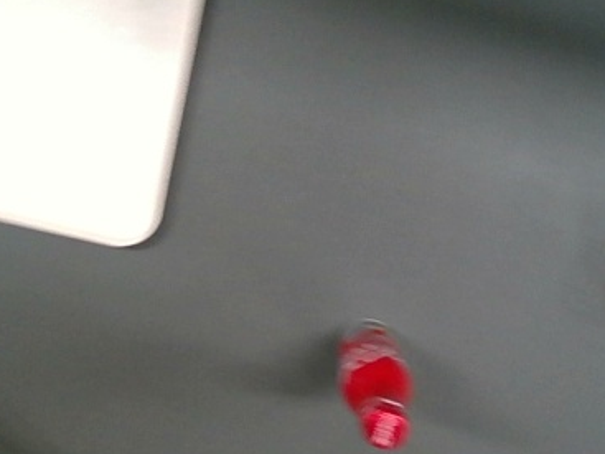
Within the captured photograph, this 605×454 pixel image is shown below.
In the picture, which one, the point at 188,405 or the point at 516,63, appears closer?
the point at 516,63

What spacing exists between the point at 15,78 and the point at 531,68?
450 millimetres

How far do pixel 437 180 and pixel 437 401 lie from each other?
0.209m

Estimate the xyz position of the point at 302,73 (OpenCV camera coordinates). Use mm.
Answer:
(1, -133, 564)

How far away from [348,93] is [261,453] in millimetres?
346

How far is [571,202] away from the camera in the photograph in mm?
568

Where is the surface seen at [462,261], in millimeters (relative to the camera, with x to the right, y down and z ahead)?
(147, 32, 577)

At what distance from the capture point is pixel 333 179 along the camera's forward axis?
1.880ft

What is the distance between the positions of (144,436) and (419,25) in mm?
455

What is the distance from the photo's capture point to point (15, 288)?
591 millimetres

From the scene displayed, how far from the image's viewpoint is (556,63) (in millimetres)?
557

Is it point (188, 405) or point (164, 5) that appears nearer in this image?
point (164, 5)

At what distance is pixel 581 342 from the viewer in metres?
0.581

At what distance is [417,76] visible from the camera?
56.2 centimetres

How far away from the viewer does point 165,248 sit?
58.4 centimetres

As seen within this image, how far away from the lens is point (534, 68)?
0.558m

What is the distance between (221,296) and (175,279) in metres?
0.045

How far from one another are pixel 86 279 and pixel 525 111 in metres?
0.424

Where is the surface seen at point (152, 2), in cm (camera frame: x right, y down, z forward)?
(-12.7, -19.1, 56.1)

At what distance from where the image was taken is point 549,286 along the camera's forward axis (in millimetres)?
576
